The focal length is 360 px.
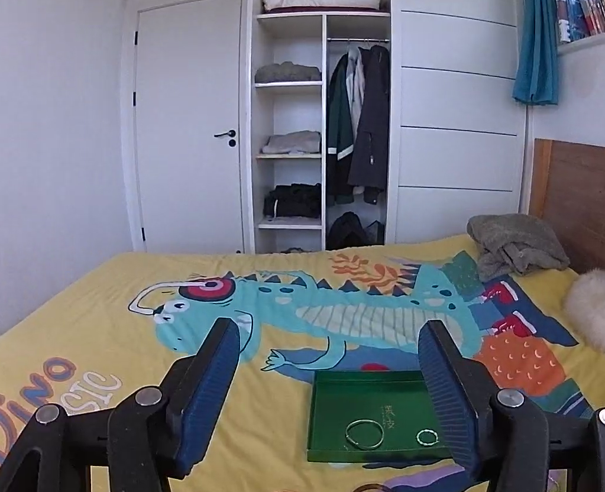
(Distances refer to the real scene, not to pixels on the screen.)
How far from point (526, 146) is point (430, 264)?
93.4cm

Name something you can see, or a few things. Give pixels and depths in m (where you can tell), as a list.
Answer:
- whole bedspread (83, 358): 0.778 m
- green tray (320, 417): 0.643 m
- smaller ring (427, 437)
- thin metal bangle (364, 433)

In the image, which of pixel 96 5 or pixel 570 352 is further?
pixel 96 5

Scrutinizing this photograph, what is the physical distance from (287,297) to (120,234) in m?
1.960

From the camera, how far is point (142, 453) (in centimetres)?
6.6

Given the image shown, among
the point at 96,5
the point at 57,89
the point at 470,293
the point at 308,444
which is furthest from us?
the point at 96,5

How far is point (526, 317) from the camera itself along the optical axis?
2.650 ft

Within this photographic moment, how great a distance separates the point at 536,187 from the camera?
1.416 metres

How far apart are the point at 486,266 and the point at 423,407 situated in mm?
591

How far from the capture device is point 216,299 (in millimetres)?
1109

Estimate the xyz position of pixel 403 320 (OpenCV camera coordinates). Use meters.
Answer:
(0.274, 0.206, 0.963)

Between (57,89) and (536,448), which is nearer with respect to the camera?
(536,448)

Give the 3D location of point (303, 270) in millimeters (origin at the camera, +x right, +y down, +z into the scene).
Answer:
(2, 89, 1323)

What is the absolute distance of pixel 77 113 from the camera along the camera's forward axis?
1905mm

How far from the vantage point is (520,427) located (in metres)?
0.067

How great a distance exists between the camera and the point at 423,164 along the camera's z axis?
1.706m

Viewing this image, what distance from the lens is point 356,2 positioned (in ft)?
5.157

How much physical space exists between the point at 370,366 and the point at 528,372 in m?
0.358
